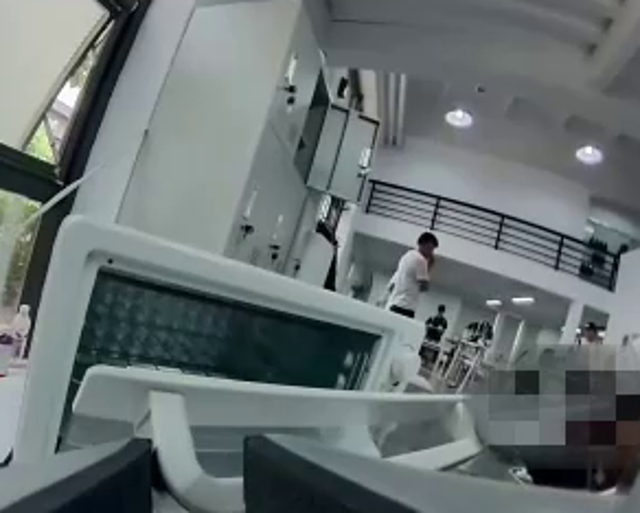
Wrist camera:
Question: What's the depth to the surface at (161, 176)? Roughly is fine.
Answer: Roughly 91 centimeters from the viewpoint.

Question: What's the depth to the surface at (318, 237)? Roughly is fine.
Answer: Roughly 179 centimeters from the viewpoint.

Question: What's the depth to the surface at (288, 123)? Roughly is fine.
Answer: Roughly 105 centimeters from the viewpoint.

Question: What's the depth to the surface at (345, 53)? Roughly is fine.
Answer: Roughly 227 centimeters from the viewpoint.

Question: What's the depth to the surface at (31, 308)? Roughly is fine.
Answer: Roughly 91 centimeters from the viewpoint.

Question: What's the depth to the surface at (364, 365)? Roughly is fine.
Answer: Roughly 39 centimeters from the viewpoint.

